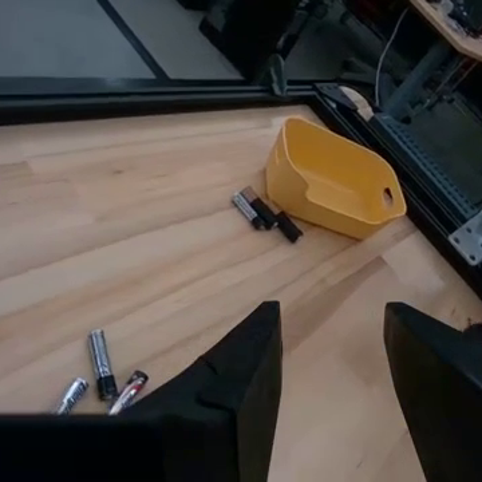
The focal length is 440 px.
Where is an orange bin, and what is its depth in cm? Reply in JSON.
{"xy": [334, 186], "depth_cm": 53.3}
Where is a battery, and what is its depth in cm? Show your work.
Position in the image: (107, 388)
Endpoints: (95, 329), (109, 399)
Size in the image = √((109 − 95)² + (399 − 329)²) = 71 px
True size ≈ 4.5 cm
Depth = focal length × true size ÷ size in the image = 440 × 4.5 ÷ 71 = 27.9 cm
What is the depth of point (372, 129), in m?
0.674
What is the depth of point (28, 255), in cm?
29.0
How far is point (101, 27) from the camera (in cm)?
194.1
